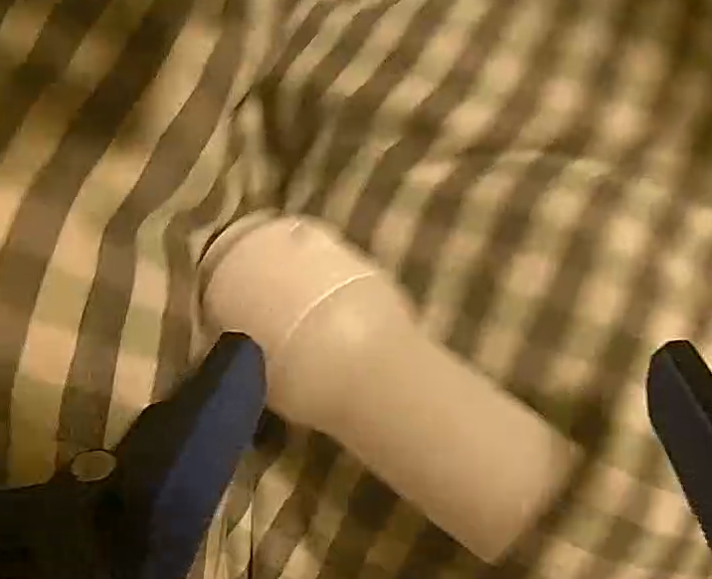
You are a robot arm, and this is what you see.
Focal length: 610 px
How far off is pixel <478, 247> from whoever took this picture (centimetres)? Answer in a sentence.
Seen from the camera, pixel <478, 247> lies at a depth of 15.4 cm.
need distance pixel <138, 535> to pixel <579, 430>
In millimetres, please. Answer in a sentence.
A straight line from pixel <138, 535> to pixel <579, 430> would be 101 mm long.
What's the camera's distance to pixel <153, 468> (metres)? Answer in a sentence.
Pixel <153, 468> lies at roughly 0.081 m from the camera.
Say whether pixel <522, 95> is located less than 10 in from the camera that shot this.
yes
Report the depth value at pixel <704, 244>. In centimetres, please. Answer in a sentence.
Pixel <704, 244> appears at a camera distance of 14.9 cm.
